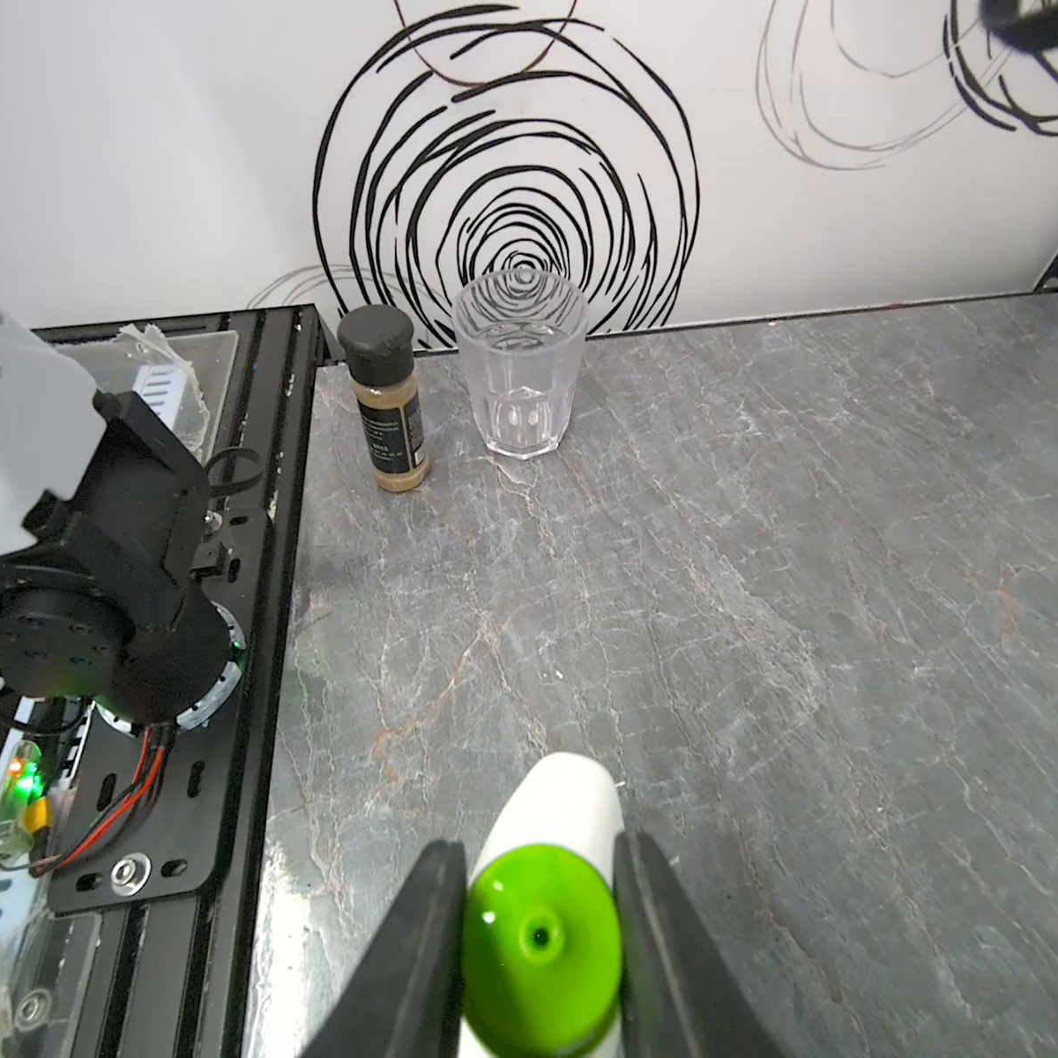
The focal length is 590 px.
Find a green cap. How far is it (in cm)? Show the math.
Pixel: (539, 938)
Opposite edges: (462, 954), (621, 946)
Size in the image = sqrt((621 - 462)^2 + (954 - 946)^2) = 159 px
Physical size ≈ 2.1 cm
Distance from the camera = focal length * physical size / size in the image = 590 * 2.1 / 159 = 7.8 cm
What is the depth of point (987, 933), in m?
0.252
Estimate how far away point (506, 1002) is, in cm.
7.4
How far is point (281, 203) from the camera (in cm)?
44.8
